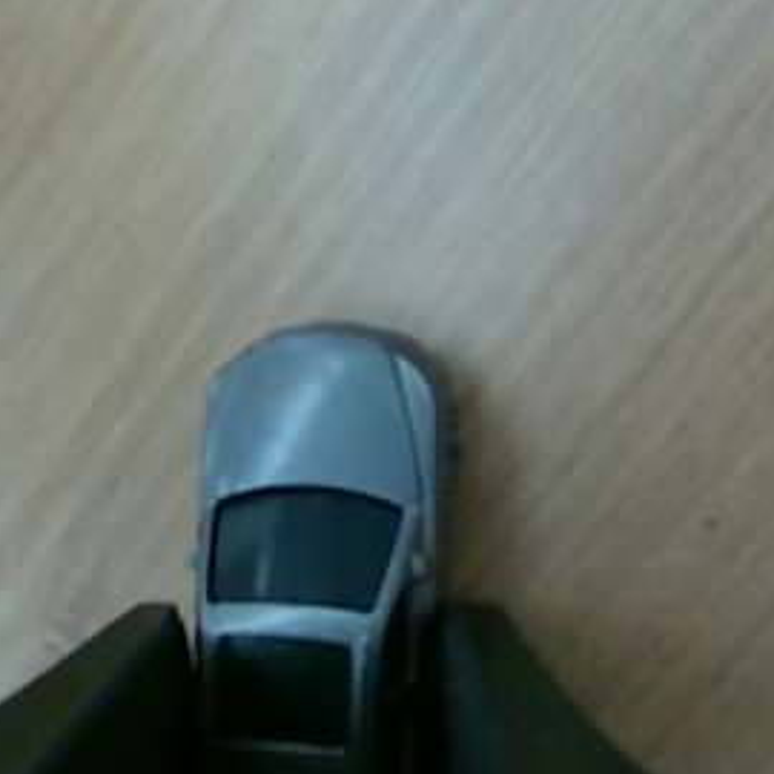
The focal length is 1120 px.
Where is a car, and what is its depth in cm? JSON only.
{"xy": [331, 417], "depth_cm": 10.6}
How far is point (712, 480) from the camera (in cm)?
10.9
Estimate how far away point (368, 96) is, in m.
0.120
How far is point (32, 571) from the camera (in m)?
0.129
